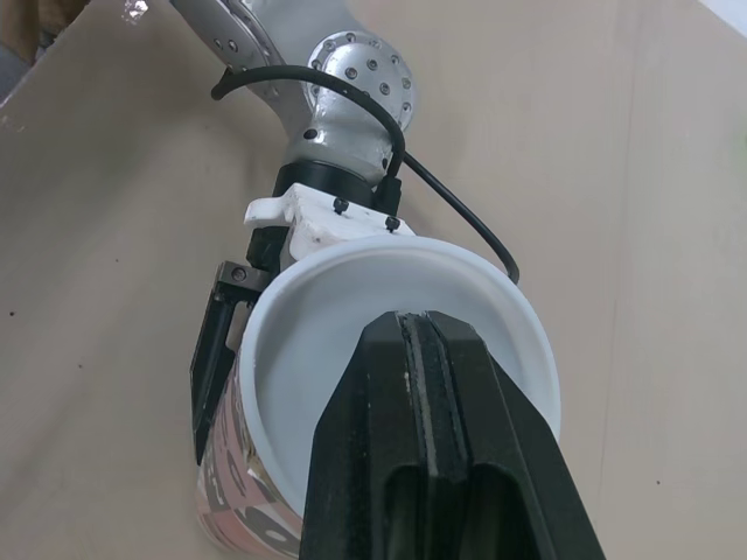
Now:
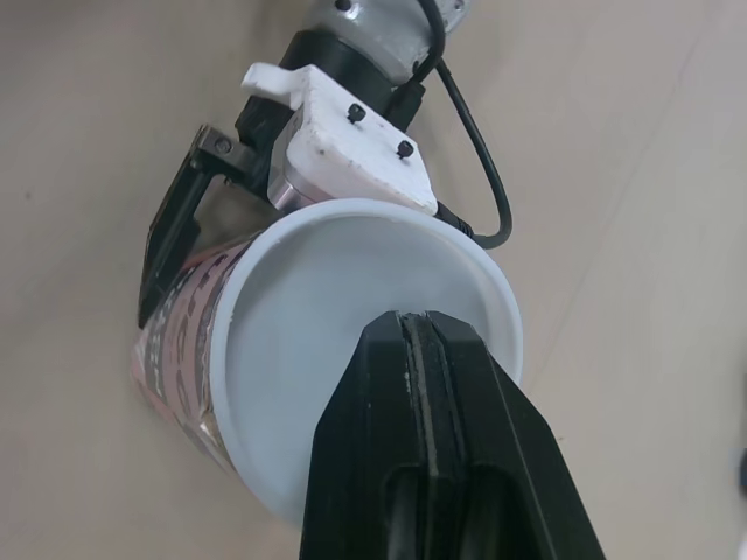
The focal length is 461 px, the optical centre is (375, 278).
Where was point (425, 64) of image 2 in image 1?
[394, 160]
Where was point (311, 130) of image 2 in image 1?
[304, 224]
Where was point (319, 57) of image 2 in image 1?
[302, 179]
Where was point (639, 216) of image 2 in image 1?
[642, 236]
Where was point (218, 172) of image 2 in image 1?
[240, 299]
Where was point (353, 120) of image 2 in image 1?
[339, 212]
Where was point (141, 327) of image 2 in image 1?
[199, 462]
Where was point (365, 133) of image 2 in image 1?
[354, 219]
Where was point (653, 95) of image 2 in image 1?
[610, 130]
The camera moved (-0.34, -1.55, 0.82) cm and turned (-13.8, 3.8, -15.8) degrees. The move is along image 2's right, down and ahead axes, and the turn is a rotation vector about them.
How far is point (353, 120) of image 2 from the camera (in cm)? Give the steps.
In image 1: (339, 212)
Lens distortion: small
Corrected for the turn = (339, 212) rotated by (13.8, -3.8, 15.8) degrees = (342, 80)
Shift in y = 80 - 120 = -40 px
Pixels from centre = 80 - 278 = -198 px
Depth = (focal length * move down - pixels from centre * move ahead) / shift = (461 * (-1.55) - (-198) * 0.82) / (-40) = (-714.55 - (-162.36)) / (-40) = -552.19 / (-40) = 13.8 cm
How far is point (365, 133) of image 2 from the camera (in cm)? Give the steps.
In image 1: (354, 219)
Lens distortion: small
Corrected for the turn = (354, 219) rotated by (13.8, -3.8, 15.8) degrees = (355, 93)
Shift in y = 93 - 133 = -40 px
Pixels from centre = 93 - 278 = -185 px
Depth = (focal length * move down - pixels from centre * move ahead) / shift = (461 * (-1.55) - (-185) * 0.82) / (-40) = (-714.55 - (-151.7)) / (-40) = -562.85 / (-40) = 14.1 cm
